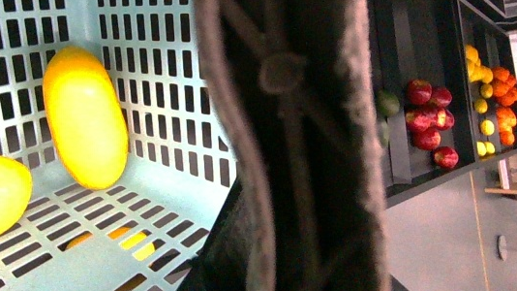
Q1. After turning this image 90 degrees to the right, is the mango in the top or bottom half?
A1. top

Q2. If the mango gets towed away from the middle of the image, which side goes first, right or left?
A2. left

